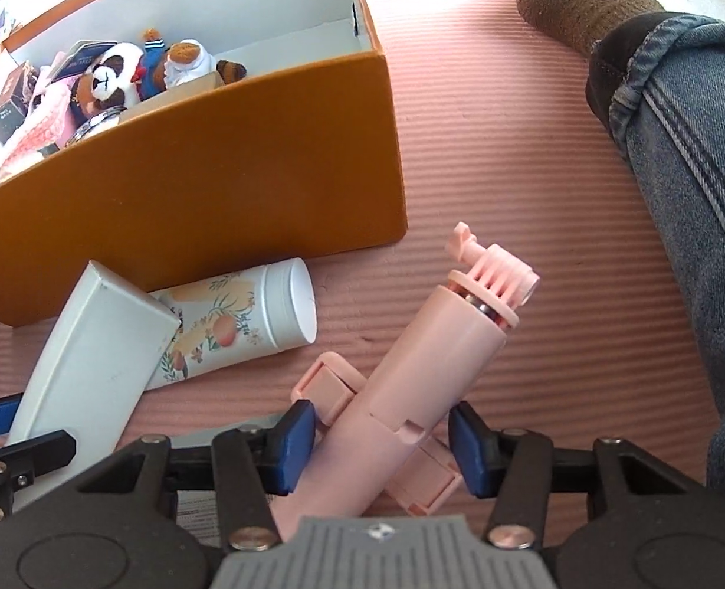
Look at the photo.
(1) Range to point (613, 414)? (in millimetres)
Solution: ~177 mm
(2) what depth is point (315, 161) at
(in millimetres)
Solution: ~164 mm
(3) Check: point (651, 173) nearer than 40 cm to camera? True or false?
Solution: true
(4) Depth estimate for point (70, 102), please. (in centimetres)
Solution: ~28.4 cm
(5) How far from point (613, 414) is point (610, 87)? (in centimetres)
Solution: ~16.5 cm
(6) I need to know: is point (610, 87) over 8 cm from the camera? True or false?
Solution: true
